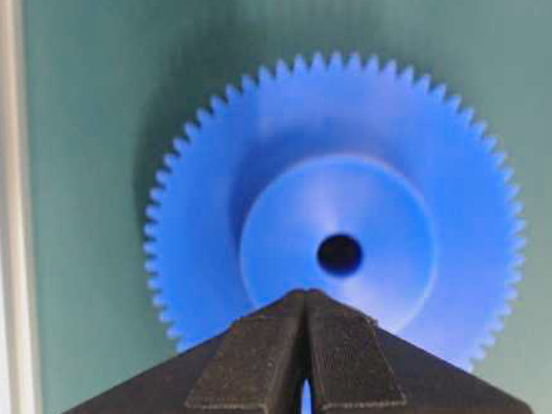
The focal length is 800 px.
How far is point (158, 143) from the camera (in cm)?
22.1
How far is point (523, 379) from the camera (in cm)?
24.2
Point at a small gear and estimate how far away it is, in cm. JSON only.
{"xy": [333, 245], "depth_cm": 21.3}
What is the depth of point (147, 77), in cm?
21.8
